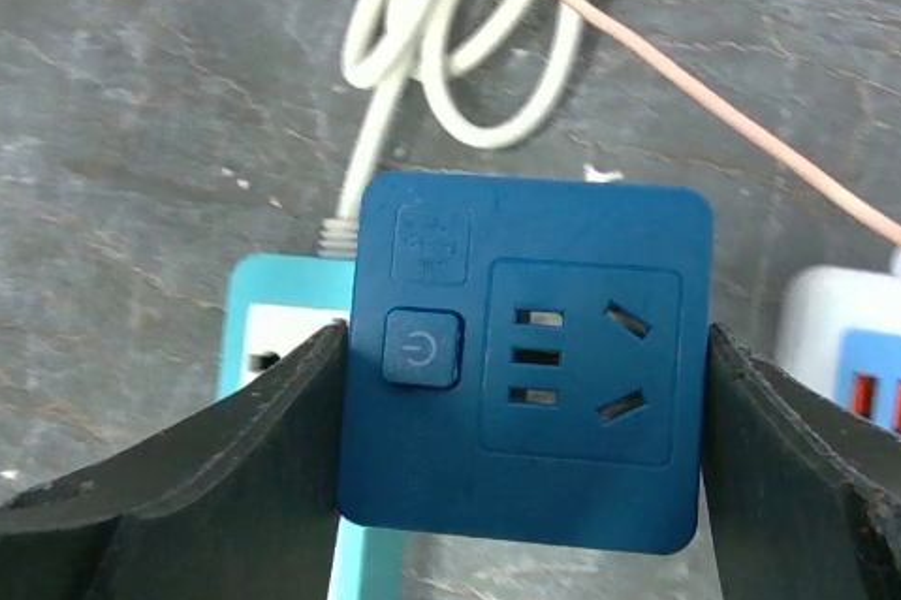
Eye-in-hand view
Query: If this photo were printed and then turned round through a full circle, which side would the teal power strip be on, left or right?
Result: left
Query: If both were identical tools, which would look larger to this wrist camera, the teal power strip or the blue cube socket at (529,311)?
Result: the blue cube socket
Query: Suppose a person claims the teal power strip is closer to the lens than the blue cube socket. Is that person right or wrong?
Result: wrong
Query: Would a rightward swipe starting at the blue cube socket, as seen by the camera, head toward the teal power strip?
Result: no
